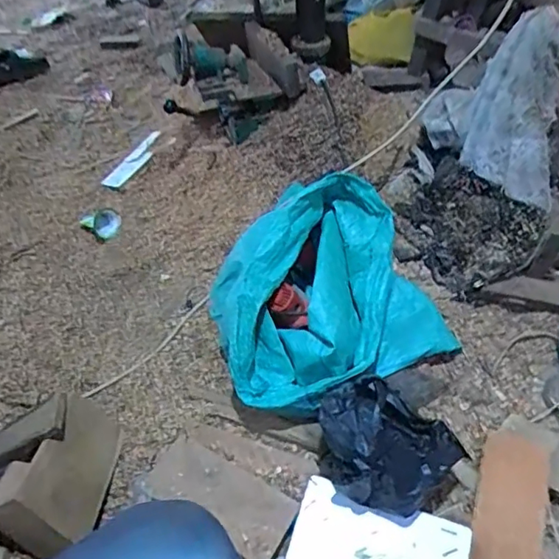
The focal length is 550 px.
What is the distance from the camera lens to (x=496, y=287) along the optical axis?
3.379 ft

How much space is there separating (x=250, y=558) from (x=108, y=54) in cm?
191.5

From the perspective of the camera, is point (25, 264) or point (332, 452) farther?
point (25, 264)

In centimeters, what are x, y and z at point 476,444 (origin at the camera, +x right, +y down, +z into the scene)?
(30.8, 25.7, 86.1)

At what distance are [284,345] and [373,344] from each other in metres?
0.139

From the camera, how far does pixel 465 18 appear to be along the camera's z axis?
174.7 centimetres

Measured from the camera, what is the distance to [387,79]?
1722 millimetres

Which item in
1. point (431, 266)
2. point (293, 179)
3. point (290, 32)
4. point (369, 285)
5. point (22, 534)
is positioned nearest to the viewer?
point (22, 534)

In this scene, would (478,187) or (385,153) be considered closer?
(478,187)

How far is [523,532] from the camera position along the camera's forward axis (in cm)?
71.5

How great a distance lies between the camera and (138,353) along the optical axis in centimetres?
100.6

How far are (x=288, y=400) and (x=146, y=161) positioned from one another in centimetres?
83.2

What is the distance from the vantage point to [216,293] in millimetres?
1066

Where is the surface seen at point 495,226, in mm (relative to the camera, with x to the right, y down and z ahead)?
(431, -106, 1099)

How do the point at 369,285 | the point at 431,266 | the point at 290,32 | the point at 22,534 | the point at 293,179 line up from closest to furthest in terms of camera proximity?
the point at 22,534 → the point at 369,285 → the point at 431,266 → the point at 293,179 → the point at 290,32

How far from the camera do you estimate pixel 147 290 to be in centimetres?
113.0

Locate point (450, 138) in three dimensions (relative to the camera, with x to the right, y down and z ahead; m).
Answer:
(0.369, -0.305, 1.193)

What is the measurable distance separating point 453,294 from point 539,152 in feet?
0.990

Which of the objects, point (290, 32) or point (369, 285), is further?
point (290, 32)

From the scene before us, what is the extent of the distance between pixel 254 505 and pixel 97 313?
1.674 feet

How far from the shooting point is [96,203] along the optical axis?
4.479ft

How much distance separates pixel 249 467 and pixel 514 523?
0.369m

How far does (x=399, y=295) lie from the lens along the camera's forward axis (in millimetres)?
1007
